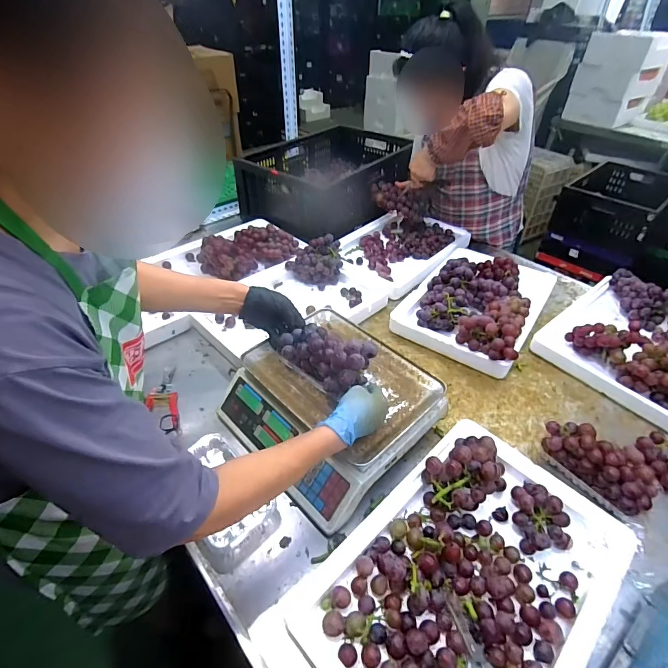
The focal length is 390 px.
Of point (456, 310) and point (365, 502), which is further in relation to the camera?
point (456, 310)

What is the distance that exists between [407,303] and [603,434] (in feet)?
1.698

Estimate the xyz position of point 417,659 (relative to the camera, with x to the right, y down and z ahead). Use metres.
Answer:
(0.102, 0.397, 0.479)

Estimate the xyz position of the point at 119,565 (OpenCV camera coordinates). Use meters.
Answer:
(-0.339, 0.367, 0.623)

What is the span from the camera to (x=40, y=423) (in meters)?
0.305

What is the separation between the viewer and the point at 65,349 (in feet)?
1.045

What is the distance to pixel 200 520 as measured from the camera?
1.355 ft

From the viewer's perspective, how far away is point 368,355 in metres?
0.647

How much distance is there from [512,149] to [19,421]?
1389mm

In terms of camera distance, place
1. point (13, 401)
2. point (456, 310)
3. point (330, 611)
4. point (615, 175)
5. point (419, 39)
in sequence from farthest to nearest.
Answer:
point (615, 175)
point (419, 39)
point (456, 310)
point (330, 611)
point (13, 401)

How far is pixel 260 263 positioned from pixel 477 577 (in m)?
0.967

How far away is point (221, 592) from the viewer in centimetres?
56.1

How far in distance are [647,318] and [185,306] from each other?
3.646ft

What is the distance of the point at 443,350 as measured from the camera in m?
0.942

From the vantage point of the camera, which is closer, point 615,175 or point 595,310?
point 595,310

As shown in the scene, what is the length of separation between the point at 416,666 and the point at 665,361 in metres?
0.784

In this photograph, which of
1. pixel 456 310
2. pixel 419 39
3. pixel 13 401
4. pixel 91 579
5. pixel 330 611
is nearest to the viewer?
pixel 13 401

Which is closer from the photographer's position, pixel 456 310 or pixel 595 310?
pixel 456 310

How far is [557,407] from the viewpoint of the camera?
2.763 feet

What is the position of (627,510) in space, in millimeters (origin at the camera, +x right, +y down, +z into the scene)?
(481, 289, 643)

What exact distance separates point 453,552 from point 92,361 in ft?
1.727

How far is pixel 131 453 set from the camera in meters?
0.355

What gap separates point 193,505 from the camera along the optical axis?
40.5 centimetres
